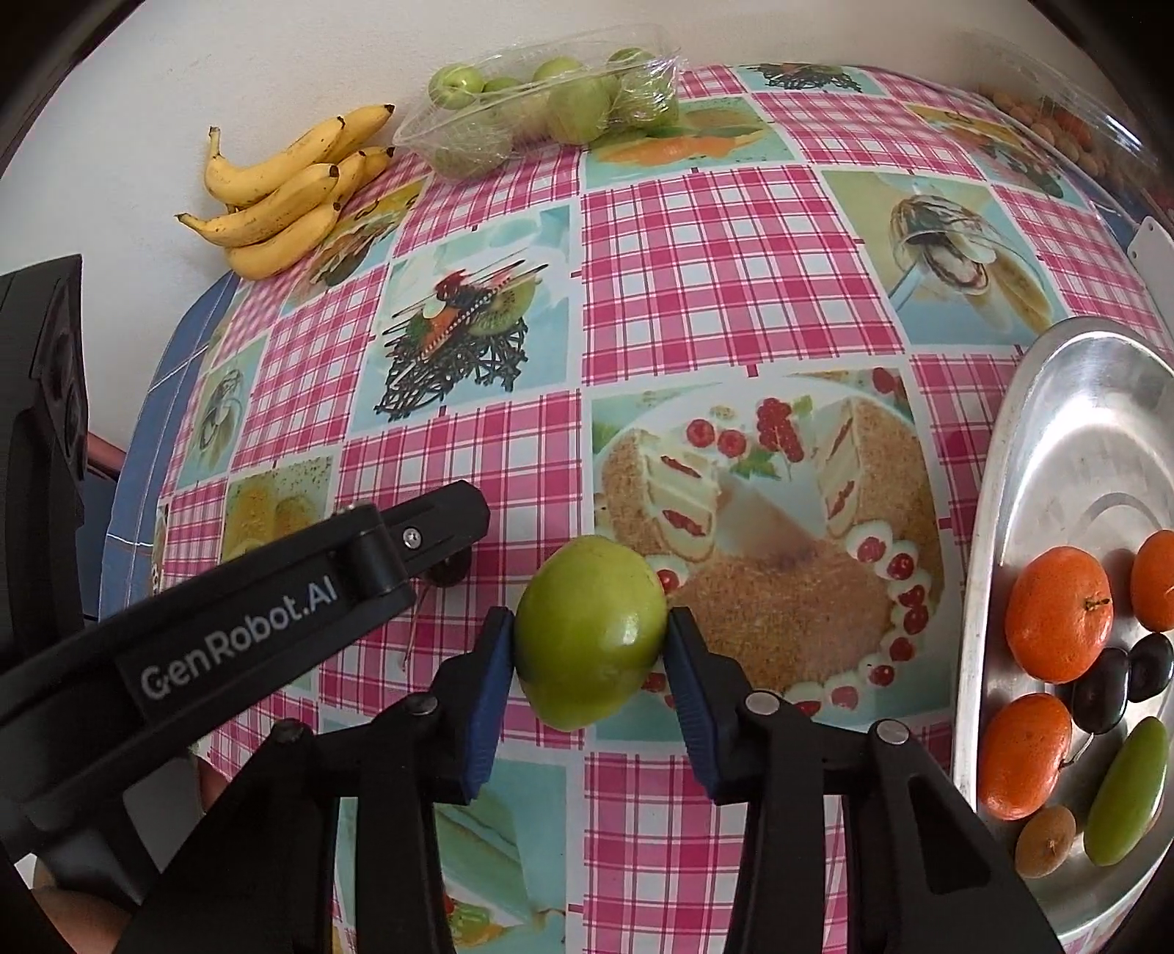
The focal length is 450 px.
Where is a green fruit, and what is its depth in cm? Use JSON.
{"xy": [591, 632], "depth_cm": 10.0}
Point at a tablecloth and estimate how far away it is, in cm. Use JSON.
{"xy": [734, 257], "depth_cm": 15.5}
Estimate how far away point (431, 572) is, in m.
0.14
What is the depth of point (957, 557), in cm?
10.3
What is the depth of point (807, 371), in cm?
13.4
